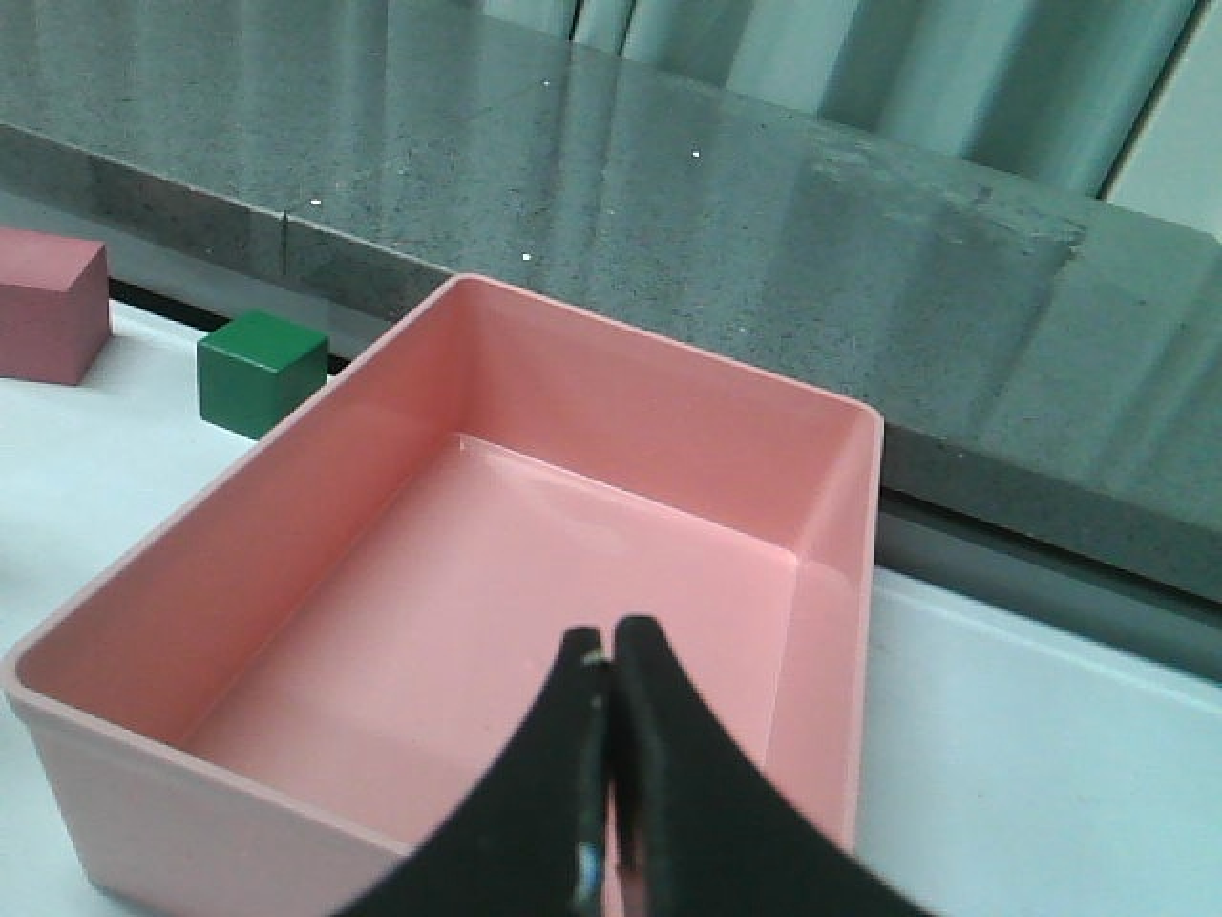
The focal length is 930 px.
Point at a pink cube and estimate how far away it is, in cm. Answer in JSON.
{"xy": [52, 276], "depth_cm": 49.1}
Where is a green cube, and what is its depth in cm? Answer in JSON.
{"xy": [260, 363], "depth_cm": 48.2}
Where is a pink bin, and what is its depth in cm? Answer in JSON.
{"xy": [264, 705], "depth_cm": 36.7}
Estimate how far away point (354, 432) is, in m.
0.41
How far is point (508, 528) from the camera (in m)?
0.49
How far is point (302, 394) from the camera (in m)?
0.51
